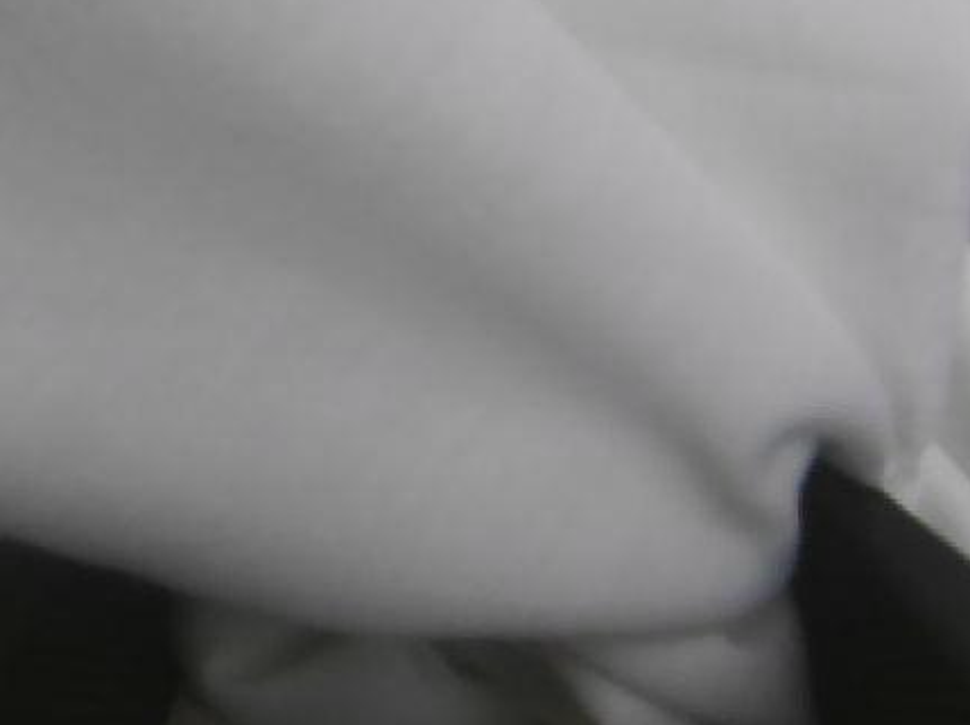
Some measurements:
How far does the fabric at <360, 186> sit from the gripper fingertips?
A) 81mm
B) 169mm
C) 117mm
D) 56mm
D
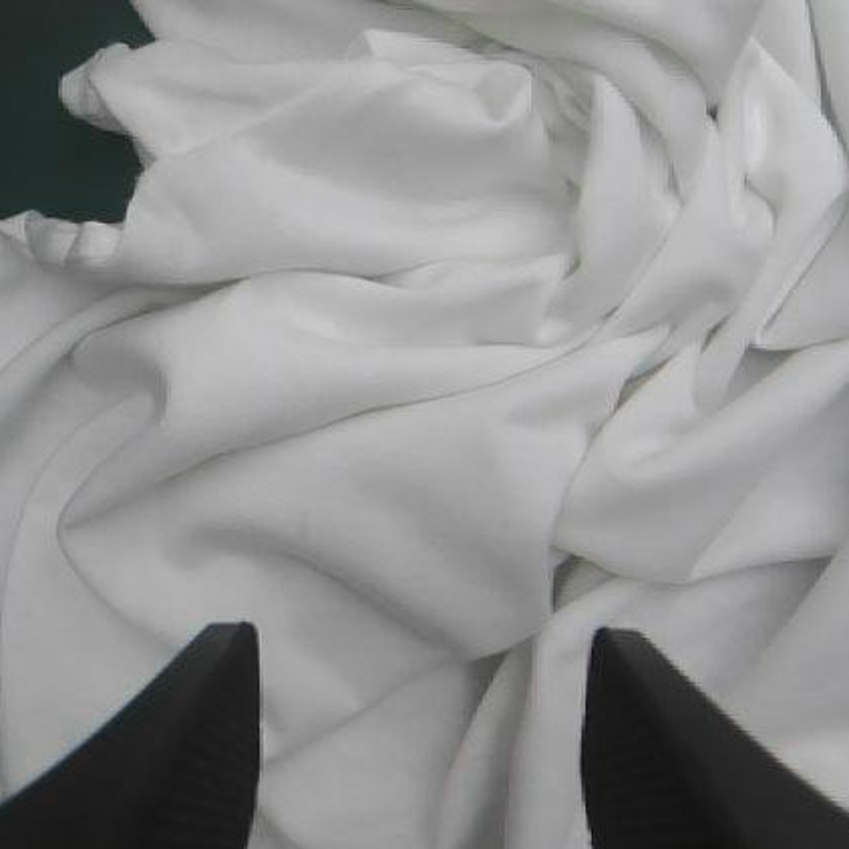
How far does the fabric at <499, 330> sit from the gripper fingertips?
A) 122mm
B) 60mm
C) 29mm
A
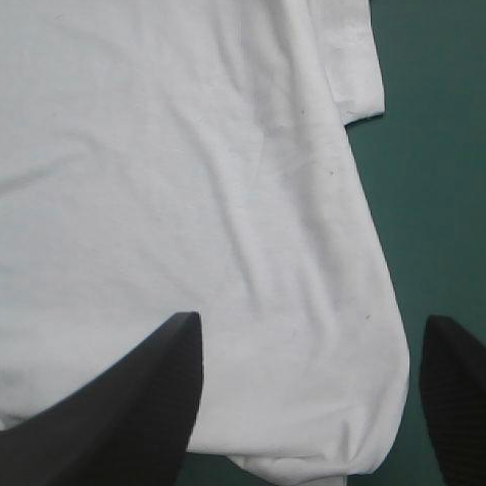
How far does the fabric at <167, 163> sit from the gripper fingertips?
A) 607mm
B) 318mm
B
